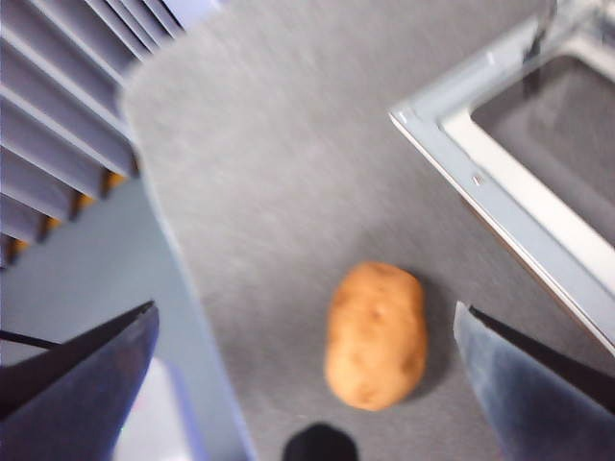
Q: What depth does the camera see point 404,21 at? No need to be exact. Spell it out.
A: four hundred eleven millimetres
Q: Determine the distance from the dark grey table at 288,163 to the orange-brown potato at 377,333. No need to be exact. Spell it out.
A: one hundred ninety-two millimetres
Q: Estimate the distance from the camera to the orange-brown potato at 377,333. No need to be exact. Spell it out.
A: two hundred fifty-six millimetres
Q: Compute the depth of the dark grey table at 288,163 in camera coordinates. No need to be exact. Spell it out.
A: three hundred ninety-two millimetres
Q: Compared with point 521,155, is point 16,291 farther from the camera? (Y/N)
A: Y
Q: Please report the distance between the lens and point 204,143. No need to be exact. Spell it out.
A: four hundred thirty-eight millimetres
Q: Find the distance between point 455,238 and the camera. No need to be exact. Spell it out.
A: three hundred eighteen millimetres
